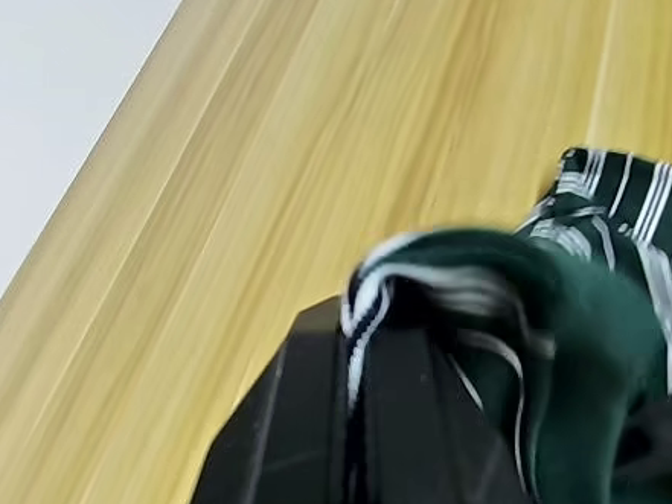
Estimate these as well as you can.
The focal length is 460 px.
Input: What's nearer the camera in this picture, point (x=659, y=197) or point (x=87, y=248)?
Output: point (x=659, y=197)
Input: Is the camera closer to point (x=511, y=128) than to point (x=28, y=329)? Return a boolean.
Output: True
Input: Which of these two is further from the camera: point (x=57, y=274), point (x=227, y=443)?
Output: point (x=57, y=274)
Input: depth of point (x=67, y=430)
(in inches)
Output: 16.8
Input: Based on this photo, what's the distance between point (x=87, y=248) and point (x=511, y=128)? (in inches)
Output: 20.5
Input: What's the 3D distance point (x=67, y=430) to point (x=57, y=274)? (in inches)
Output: 9.6
